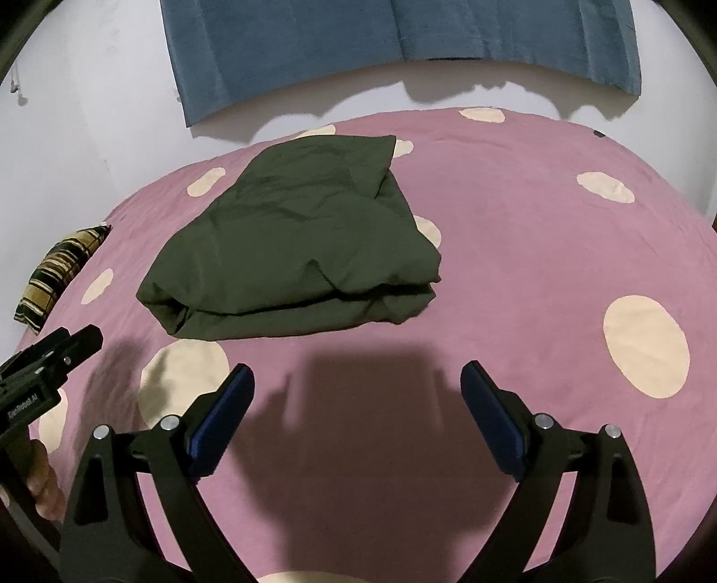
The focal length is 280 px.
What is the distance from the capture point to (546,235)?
0.710 feet

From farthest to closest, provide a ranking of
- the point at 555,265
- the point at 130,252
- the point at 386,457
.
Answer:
the point at 130,252 > the point at 555,265 > the point at 386,457

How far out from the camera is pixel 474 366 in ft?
0.332

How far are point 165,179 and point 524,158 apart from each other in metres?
0.930

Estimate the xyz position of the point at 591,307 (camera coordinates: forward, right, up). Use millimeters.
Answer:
(154, 176, -12)

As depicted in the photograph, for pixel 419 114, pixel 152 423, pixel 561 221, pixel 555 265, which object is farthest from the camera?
pixel 419 114

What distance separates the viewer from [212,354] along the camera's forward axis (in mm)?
199

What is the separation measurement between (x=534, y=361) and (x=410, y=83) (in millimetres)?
793

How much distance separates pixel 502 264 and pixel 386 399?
143 millimetres

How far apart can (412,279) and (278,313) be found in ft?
0.314

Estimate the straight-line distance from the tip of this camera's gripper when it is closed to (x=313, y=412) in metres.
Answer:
0.052

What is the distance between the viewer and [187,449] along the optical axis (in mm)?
60

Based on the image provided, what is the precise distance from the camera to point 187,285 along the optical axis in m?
0.181

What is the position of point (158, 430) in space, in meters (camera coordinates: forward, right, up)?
(0.061, -0.062, -0.043)

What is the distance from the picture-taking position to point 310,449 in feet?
0.452

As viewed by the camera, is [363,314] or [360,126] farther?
[360,126]

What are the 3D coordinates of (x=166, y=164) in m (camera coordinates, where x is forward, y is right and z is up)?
(0.813, -0.757, 0.502)

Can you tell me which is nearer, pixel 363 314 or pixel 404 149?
pixel 363 314

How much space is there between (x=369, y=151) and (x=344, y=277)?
0.171m

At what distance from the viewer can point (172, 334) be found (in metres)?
0.221

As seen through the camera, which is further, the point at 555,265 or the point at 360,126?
the point at 360,126

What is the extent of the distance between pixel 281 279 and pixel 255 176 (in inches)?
7.53

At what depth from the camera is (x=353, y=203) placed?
171 mm

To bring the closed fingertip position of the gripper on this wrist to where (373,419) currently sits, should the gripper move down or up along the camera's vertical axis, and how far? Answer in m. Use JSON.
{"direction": "down", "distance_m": 0.036}

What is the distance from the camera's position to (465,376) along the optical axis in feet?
0.344

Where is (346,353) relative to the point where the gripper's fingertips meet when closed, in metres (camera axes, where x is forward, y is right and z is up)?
(0.050, -0.009, -0.004)

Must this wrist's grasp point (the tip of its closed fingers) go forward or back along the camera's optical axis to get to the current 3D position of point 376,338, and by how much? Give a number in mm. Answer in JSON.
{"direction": "forward", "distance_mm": 54}
